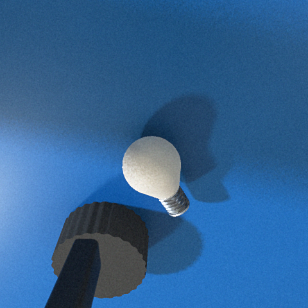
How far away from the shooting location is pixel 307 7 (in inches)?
6.10

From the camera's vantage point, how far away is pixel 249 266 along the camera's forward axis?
0.241 meters

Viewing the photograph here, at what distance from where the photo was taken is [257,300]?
0.259 m

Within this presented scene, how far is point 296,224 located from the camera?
22.0cm

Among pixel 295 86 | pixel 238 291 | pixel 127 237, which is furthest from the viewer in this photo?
pixel 238 291

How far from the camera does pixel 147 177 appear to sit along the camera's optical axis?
16.9cm

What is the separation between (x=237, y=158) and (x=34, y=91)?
114 mm

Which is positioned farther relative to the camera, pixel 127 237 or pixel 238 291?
pixel 238 291

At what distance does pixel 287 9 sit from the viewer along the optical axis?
0.511 feet

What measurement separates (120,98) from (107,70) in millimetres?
15

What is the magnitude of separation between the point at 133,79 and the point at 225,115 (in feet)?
0.167

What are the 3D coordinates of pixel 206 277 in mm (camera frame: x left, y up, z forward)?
(-37, -87, 247)

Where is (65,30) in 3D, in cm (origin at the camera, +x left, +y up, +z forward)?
(4.1, 5.7, 16.4)

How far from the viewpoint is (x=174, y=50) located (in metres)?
0.167

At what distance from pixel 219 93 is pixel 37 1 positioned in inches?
3.70

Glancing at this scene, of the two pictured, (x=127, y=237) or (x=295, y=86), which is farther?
(x=127, y=237)

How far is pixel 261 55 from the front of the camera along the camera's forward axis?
0.547 ft
